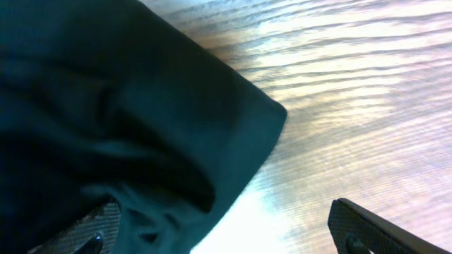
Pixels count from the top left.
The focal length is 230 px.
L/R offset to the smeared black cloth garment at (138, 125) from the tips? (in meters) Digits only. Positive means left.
0.047
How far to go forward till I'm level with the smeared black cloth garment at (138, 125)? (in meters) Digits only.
0.043
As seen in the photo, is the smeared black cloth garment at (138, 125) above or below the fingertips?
above
